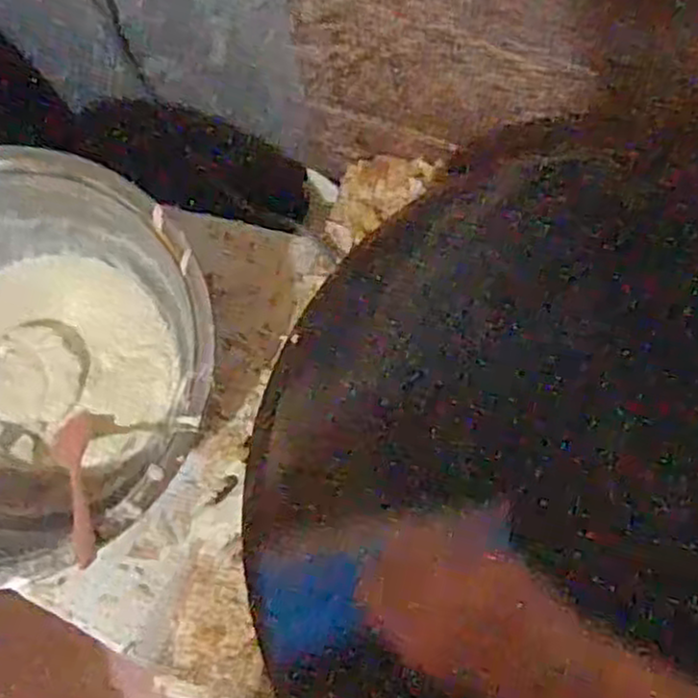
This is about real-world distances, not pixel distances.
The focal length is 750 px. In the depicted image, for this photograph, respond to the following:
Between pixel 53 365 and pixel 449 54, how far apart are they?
486mm

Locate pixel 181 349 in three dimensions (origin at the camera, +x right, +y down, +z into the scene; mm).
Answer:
(-171, 3, 764)

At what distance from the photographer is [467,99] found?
0.701 meters

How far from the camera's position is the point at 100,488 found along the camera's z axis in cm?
73.8

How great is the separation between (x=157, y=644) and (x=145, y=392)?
0.246 metres

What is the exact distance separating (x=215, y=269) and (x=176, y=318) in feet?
0.260

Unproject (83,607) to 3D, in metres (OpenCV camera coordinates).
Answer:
(-0.255, 0.248, 0.712)

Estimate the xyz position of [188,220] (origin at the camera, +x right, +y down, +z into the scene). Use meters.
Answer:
(-0.170, -0.132, 0.803)

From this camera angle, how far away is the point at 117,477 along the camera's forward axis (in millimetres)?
749

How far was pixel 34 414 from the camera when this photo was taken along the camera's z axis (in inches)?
29.92

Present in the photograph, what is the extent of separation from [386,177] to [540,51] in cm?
25.3

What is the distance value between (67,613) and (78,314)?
0.294 metres

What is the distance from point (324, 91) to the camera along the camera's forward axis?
0.798 meters

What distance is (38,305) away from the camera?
77.4 cm

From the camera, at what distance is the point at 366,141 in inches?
33.84

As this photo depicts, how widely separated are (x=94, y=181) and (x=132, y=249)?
74 millimetres

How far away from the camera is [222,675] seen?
0.715 meters

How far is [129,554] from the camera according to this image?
28.76 inches
